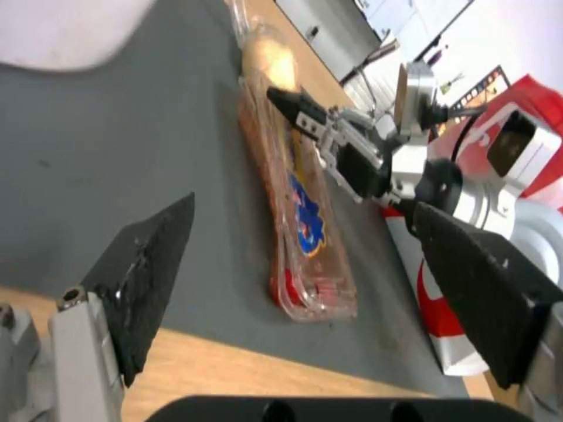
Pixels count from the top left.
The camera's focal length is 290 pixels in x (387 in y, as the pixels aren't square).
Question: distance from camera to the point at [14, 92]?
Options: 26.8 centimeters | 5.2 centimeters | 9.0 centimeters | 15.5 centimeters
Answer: 15.5 centimeters

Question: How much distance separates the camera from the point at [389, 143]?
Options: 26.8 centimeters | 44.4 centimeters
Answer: 26.8 centimeters

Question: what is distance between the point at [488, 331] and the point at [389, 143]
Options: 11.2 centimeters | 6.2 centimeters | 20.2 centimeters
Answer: 20.2 centimeters

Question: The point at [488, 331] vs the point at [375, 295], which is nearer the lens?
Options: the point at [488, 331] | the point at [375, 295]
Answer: the point at [488, 331]

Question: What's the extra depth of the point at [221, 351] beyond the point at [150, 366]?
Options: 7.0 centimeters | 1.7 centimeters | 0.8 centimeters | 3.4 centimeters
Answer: 3.4 centimeters

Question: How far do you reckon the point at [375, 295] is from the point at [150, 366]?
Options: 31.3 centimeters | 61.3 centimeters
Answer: 31.3 centimeters

